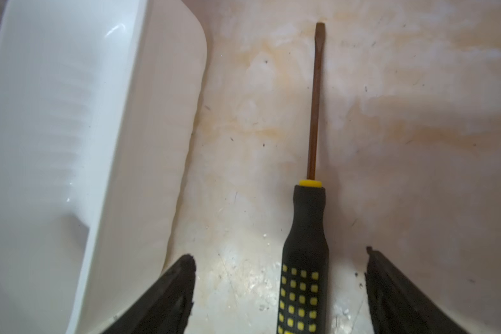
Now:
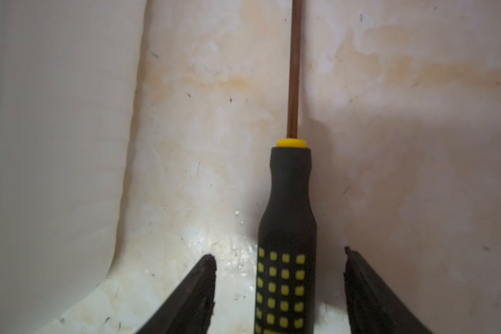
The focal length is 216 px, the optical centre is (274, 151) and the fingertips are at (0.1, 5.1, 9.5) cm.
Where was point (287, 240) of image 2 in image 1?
[305, 259]
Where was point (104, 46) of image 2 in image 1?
[176, 105]
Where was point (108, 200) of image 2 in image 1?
[163, 219]
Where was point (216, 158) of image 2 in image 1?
[250, 190]
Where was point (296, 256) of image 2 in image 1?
[312, 272]
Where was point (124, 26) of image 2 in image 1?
[189, 89]
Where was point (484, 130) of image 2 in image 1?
[465, 181]
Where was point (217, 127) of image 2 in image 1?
[252, 165]
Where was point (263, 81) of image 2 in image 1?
[290, 132]
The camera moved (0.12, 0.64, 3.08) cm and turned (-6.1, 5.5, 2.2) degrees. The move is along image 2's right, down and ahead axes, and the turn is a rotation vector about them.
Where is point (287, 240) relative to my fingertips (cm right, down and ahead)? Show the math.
Match in image 1: (305, 259)
Lens distortion: small, but non-square pixels can throw off triangulation
Estimated depth ≈ 8.1 cm
Right of the camera ≈ 0.5 cm
Down from the camera ≈ 3.1 cm
From the fingertips = (right, down, depth) − fingertips = (0.5, 3.1, 8.1) − (0.1, 5.1, 9.5) = (0.4, -2.0, -1.4) cm
Would closing now pinch that exact spot? no
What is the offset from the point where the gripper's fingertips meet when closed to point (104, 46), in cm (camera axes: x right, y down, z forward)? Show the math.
Match in image 1: (176, 105)
Lens distortion: small
With the camera's turn undone = (176, 105) rotated by (6.1, -5.5, -2.2) degrees = (144, 82)
Parallax in x = 144 − 104 = 40 px
Pixels from centre = 144 − 274 = -130 px
Depth = (focal length × move right − pixels from centre × move ahead) ÷ parallax = (216 × 0.12 − (-130) × 3.08) ÷ 40 = (25.92 − (-400.4)) ÷ 40 = 426.32 ÷ 40 = 10.7 cm
Right of the camera ≈ -8.5 cm
Down from the camera ≈ -4.9 cm
From the fingertips = (right, down, depth) − fingertips = (-8.5, -4.9, 10.7) − (0.1, 5.1, 9.5) = (-8.6, -10.0, 1.2) cm
Would closing now pinch that exact spot? no
